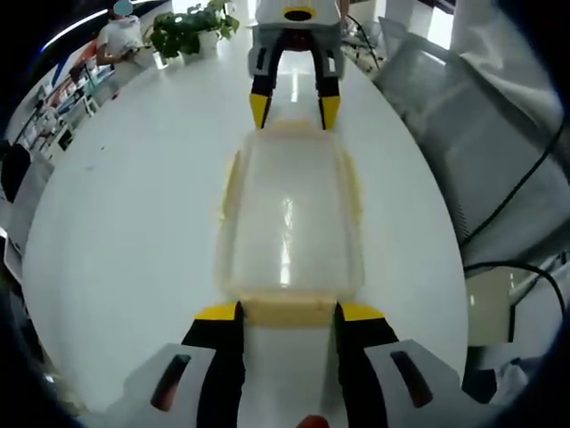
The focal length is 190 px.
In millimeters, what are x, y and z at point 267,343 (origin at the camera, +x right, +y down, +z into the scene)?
(-15, 90, 108)

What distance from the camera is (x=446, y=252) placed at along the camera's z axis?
13.7 centimetres

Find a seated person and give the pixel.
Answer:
[120,36]

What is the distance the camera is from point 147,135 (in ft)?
0.745

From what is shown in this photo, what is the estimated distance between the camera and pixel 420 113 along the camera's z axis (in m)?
0.237

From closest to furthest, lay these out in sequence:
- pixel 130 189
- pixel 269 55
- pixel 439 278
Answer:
pixel 439 278 → pixel 269 55 → pixel 130 189

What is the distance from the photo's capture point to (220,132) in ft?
0.700

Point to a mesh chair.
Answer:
(481,152)

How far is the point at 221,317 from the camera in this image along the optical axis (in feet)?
0.271

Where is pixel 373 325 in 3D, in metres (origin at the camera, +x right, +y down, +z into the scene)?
(0.040, 0.054, 0.073)

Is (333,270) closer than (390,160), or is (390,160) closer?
(333,270)

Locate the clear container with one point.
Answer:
(289,227)

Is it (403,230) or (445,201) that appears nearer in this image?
(403,230)

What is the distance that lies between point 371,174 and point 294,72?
30.5cm

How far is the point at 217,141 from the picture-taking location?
8.05 inches

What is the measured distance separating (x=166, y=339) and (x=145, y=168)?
0.663ft

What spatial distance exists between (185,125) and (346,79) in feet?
1.064

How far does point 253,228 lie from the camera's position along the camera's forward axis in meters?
0.151

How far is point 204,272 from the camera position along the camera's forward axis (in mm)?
132

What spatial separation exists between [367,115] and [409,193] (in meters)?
0.142

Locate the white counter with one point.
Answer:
[125, 250]
